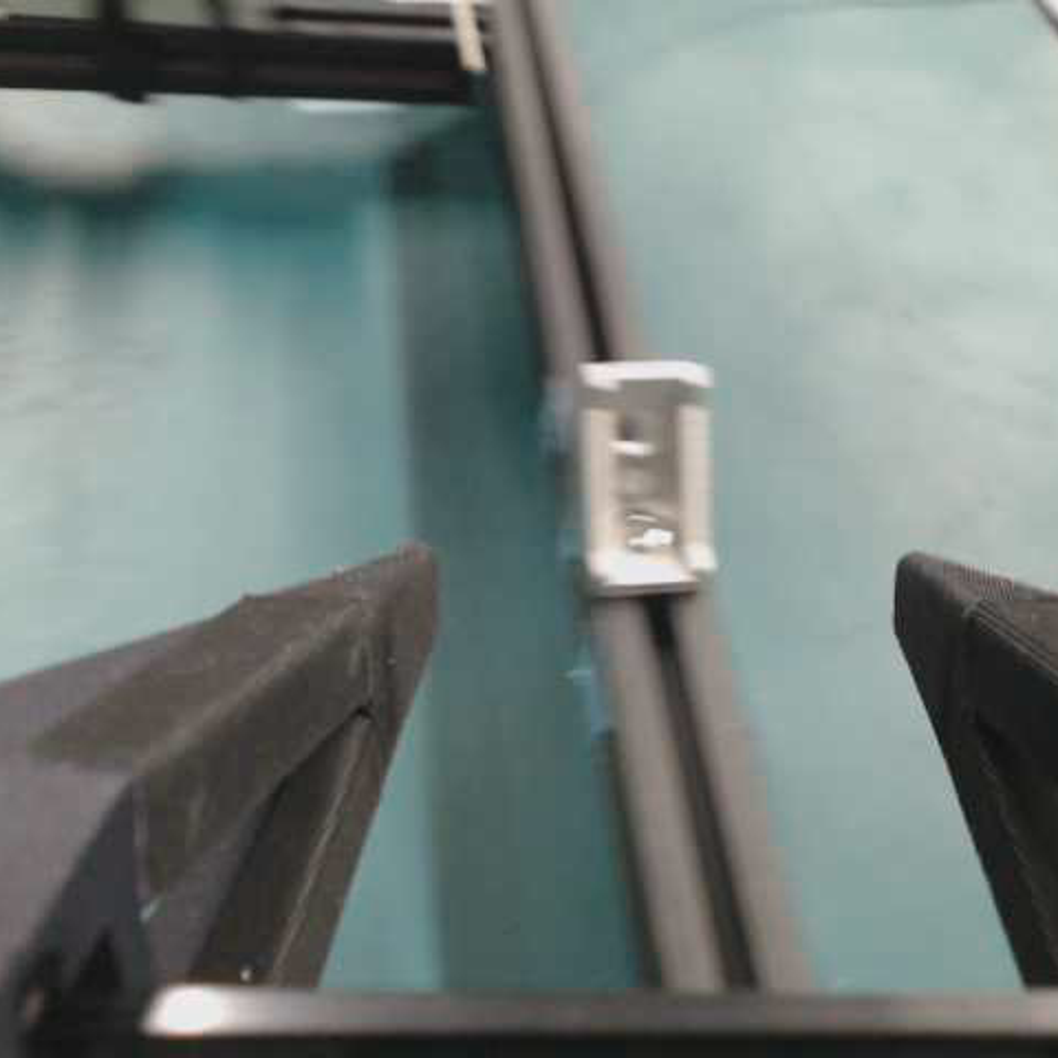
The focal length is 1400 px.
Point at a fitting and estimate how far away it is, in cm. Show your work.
Position in the image: (644, 472)
Endpoints: (644, 360), (650, 591)
Apparent size = √((650 − 644)² + (591 − 360)²) = 231 px
Physical size ≈ 3.8 cm
Distance from the camera = focal length × physical size ÷ apparent size = 1400 × 3.8 ÷ 231 = 23.0 cm
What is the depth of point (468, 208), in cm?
37.1
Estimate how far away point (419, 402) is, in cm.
31.5
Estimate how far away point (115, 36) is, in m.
0.347
